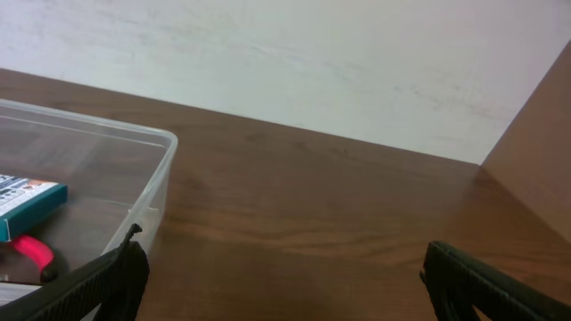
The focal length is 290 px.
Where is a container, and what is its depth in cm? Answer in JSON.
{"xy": [105, 156], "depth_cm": 29.9}
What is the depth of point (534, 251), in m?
0.436
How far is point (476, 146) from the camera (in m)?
0.664
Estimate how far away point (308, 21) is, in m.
0.518
